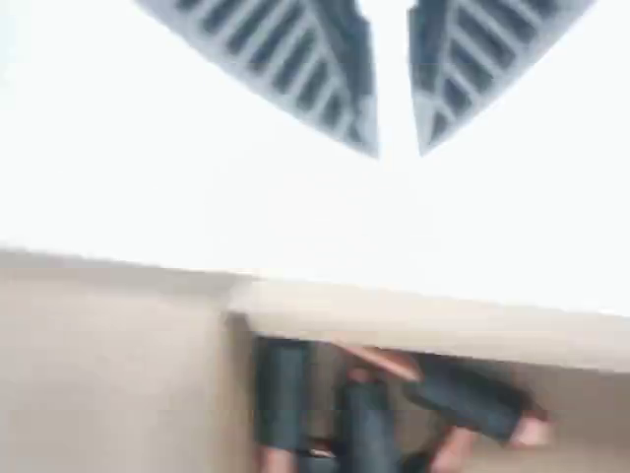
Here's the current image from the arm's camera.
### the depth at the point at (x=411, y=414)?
Approx. 249 mm

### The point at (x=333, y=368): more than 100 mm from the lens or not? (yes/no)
Yes

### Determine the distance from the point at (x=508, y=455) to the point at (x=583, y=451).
Approx. 37 mm

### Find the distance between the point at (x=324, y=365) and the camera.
Approx. 259 mm

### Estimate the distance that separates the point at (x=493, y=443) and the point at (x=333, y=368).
Approx. 93 mm

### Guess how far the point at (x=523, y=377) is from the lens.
Approx. 240 mm

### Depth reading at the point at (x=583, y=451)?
Approx. 228 mm

